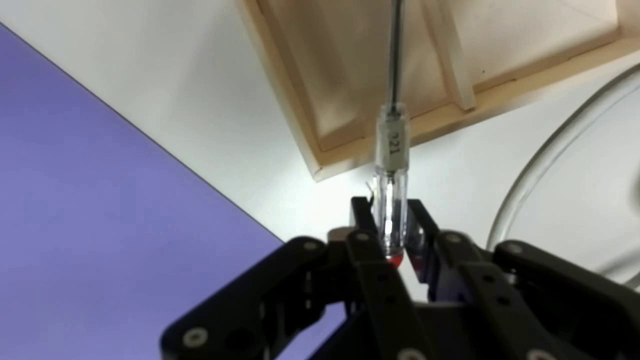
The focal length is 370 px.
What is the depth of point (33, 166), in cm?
22.9
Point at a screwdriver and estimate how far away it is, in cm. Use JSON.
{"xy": [393, 142], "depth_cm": 15.8}
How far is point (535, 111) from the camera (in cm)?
21.2
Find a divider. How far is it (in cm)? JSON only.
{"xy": [452, 65], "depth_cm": 19.1}
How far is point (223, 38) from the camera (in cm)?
20.2
